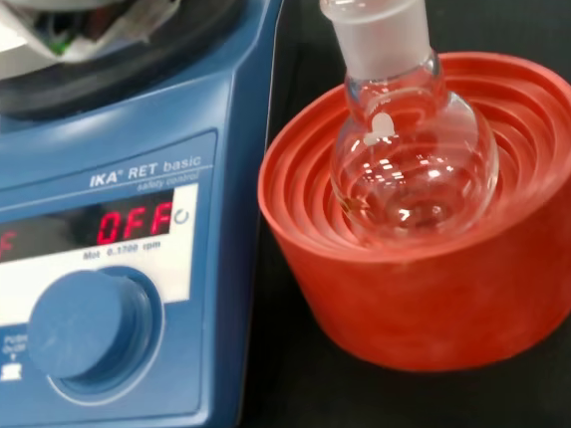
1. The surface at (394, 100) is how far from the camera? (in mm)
Somewhere near 163 millimetres.
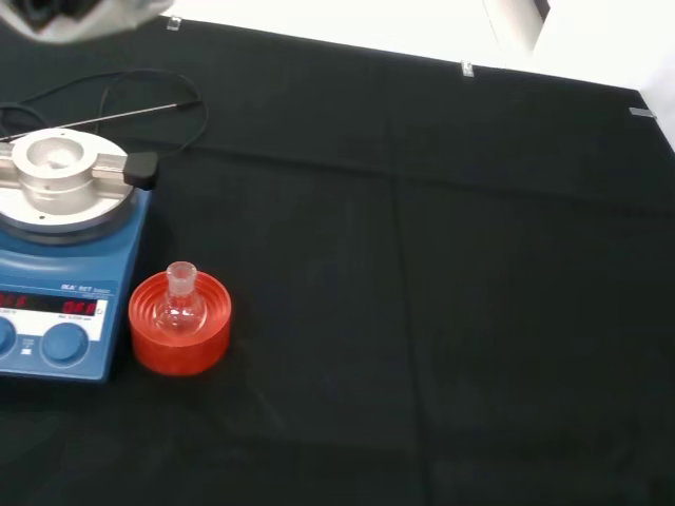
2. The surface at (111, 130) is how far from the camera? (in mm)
Somewhere near 836 millimetres.
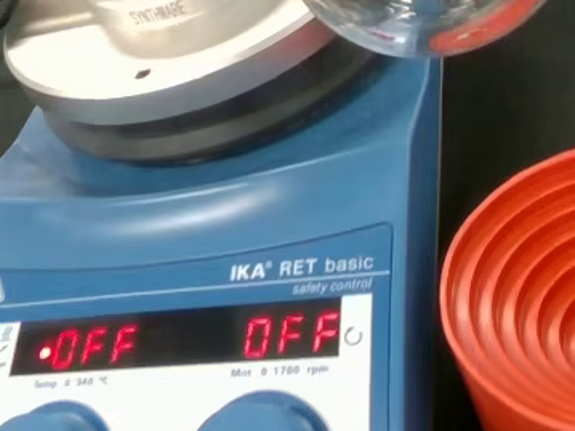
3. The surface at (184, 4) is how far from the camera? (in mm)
Somewhere near 301 millimetres.
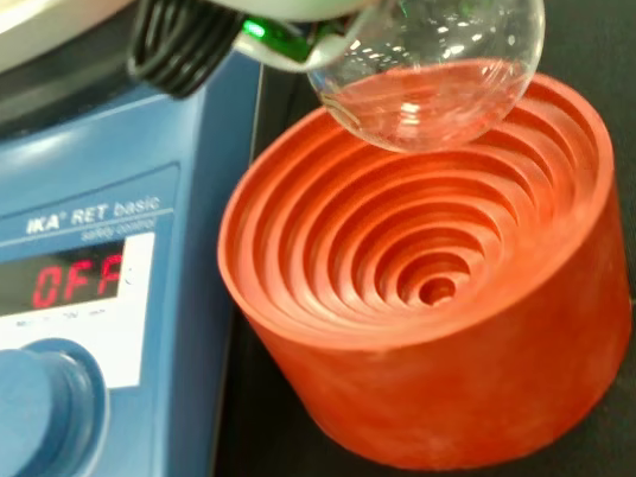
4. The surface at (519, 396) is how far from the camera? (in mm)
Somewhere near 158 millimetres.
